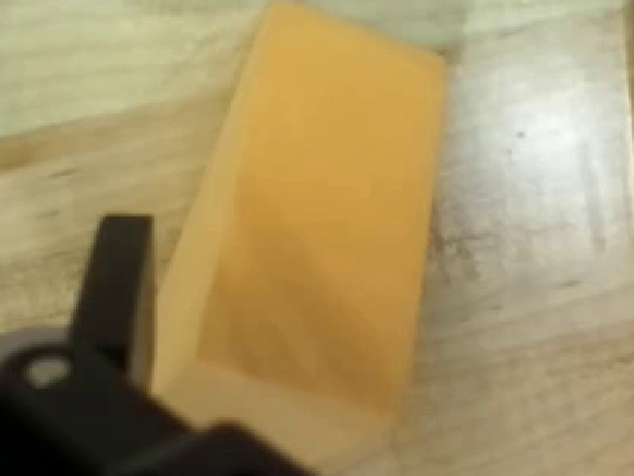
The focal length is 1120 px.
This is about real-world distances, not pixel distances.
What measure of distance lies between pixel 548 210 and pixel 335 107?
58mm

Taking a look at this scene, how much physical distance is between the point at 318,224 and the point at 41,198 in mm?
63

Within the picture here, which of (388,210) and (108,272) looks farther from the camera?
(388,210)

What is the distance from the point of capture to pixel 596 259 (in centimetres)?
24.3

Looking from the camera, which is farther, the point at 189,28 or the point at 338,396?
the point at 189,28

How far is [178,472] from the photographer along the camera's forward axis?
0.304 ft

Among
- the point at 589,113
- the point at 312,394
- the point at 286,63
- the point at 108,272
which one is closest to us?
the point at 108,272

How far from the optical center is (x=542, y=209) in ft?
0.78

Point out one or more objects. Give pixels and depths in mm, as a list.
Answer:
- orange wedge block (332,213): 196 mm

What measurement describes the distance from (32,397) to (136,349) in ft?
0.07

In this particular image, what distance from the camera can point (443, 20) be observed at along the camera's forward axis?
0.727 ft

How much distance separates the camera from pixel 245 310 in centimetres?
18.3

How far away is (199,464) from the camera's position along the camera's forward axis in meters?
0.09

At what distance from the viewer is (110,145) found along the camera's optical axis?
0.22 metres

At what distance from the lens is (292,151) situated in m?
0.20

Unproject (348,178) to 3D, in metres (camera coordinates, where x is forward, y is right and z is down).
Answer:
(0.200, 0.006, -0.011)

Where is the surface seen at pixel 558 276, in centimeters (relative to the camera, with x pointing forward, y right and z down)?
(24.3, 5.1, 0.8)
